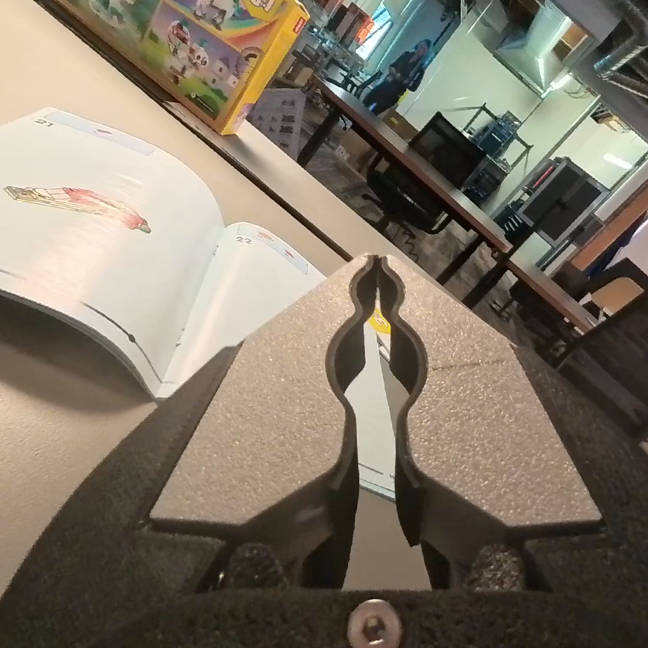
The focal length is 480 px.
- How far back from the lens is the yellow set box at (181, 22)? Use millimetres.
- It's about 448 millimetres away.
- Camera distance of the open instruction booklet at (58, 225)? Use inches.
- That's 8.0 inches.
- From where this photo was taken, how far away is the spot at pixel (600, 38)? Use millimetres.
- Somewhere near 3891 millimetres.
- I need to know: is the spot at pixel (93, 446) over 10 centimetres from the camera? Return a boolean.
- True
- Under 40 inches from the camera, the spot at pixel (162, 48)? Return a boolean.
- True
